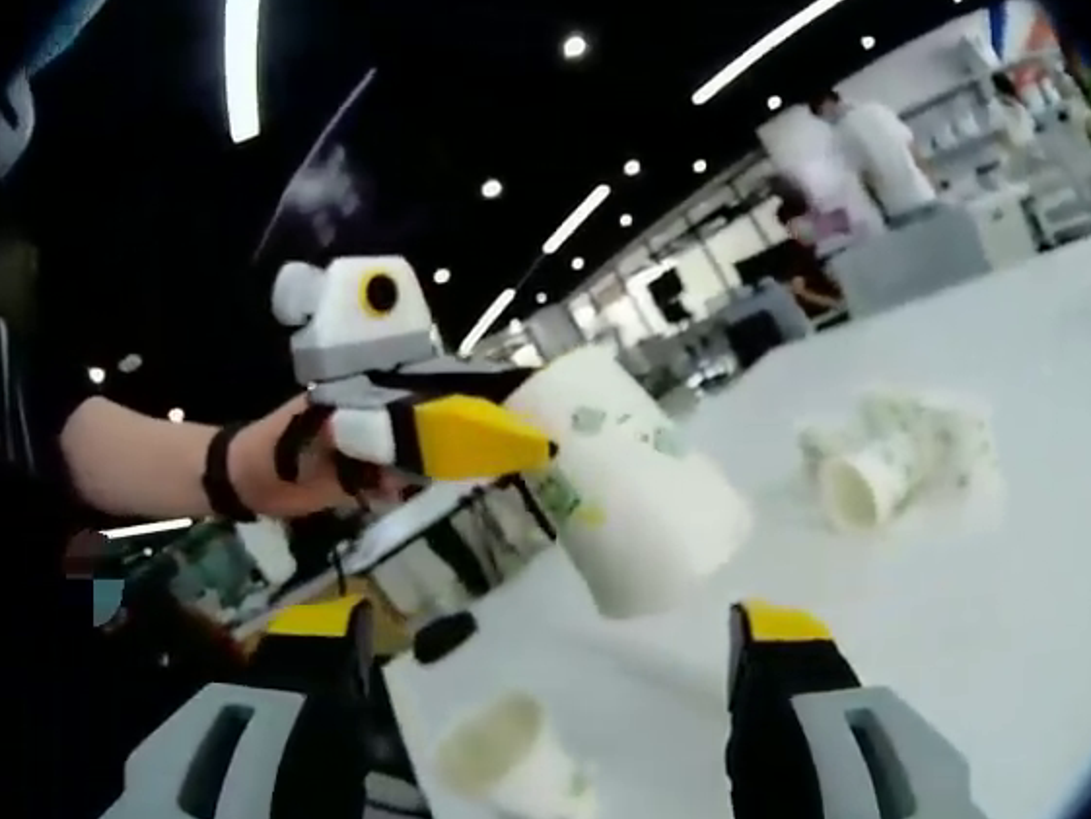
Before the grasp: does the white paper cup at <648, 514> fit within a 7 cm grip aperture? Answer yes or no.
Yes.
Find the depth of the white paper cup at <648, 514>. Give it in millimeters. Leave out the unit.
128
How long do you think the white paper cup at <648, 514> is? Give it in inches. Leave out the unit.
3.5
